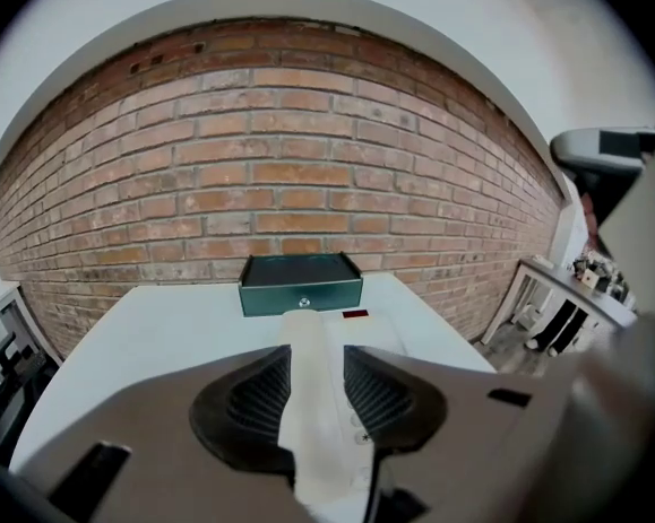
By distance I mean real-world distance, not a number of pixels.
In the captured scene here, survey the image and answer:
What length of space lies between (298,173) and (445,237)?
1.773 ft

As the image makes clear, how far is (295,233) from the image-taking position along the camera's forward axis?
421 millimetres

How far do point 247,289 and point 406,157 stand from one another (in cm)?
51.5

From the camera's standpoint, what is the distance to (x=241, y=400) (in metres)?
0.053

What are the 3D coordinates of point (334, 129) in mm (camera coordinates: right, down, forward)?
(18, -311, 343)

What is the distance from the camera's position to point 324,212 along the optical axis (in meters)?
0.418

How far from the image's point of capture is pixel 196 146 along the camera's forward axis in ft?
0.918

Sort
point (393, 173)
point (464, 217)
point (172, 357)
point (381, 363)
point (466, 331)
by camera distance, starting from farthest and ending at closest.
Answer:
point (466, 331), point (464, 217), point (393, 173), point (172, 357), point (381, 363)

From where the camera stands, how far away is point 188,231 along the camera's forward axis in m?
0.346

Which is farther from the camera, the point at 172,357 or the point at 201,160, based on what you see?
the point at 201,160

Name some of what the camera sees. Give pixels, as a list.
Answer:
- handset (304, 345)

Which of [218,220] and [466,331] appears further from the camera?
[466,331]

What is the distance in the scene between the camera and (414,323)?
33.2 cm

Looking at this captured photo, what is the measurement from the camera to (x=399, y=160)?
0.408 meters

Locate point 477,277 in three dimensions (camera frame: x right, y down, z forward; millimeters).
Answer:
(772, 80, 718)

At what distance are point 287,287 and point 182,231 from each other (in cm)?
31.1

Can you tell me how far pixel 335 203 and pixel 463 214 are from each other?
0.502 meters

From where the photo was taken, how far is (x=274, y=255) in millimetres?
429
